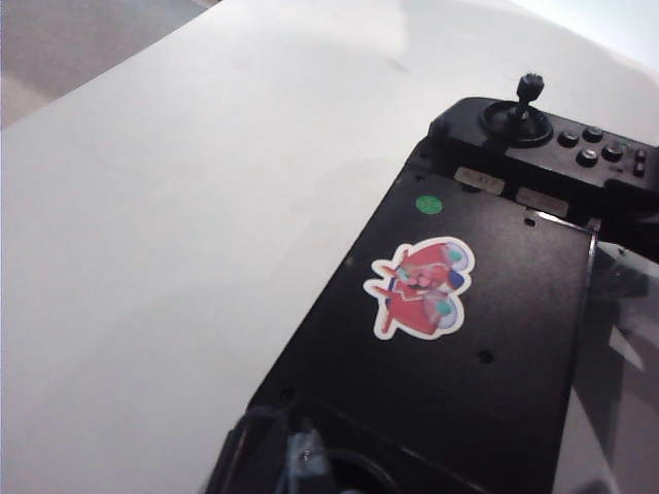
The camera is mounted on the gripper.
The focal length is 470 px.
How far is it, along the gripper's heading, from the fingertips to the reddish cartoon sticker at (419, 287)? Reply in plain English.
Along where the gripper points, the separation between its tips and the reddish cartoon sticker at (419, 287) is 2.6 in.
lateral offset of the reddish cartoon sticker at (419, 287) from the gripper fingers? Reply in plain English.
The left-right offset of the reddish cartoon sticker at (419, 287) with respect to the end effector is 1.4 in to the right.
